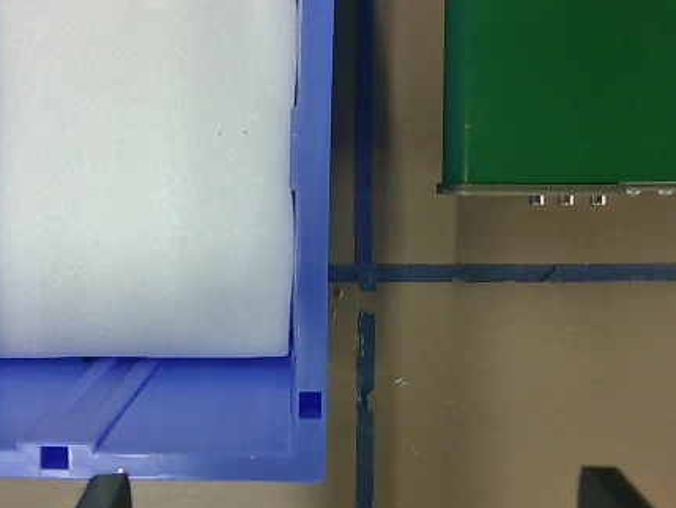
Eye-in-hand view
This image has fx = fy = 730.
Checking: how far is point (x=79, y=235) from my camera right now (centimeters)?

35.8

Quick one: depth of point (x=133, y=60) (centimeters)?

35.3

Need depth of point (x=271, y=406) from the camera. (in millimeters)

320

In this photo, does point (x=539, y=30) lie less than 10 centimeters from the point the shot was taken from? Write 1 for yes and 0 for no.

0

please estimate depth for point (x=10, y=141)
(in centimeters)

35.3

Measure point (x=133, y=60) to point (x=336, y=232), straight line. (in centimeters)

13.9

